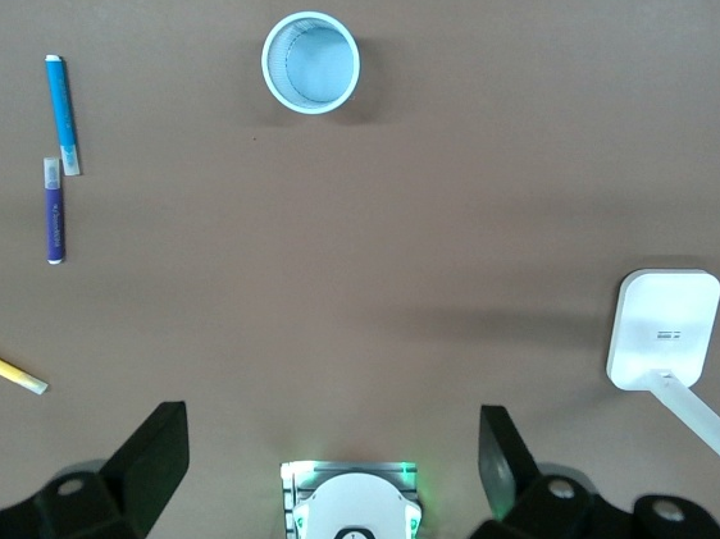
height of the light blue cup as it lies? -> 8.3 cm.
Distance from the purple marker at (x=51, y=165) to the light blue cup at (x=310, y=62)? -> 32.9 cm.
